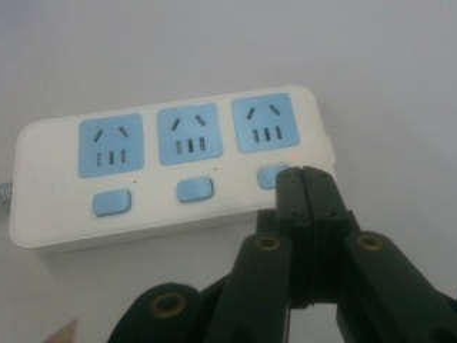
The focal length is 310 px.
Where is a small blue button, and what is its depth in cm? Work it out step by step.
Position in the image: (113, 200)
Endpoints: (93, 205), (130, 199)
Size in the image = sqrt((130 - 93)^2 + (205 - 199)^2) = 37 px
Physical size ≈ 1.8 cm
Depth = focal length * physical size / size in the image = 310 * 1.8 / 37 = 15.1 cm
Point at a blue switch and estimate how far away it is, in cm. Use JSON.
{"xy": [266, 175], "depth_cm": 16.4}
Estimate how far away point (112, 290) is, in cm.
17.0
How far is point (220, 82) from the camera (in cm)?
21.5
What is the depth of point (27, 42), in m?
0.22
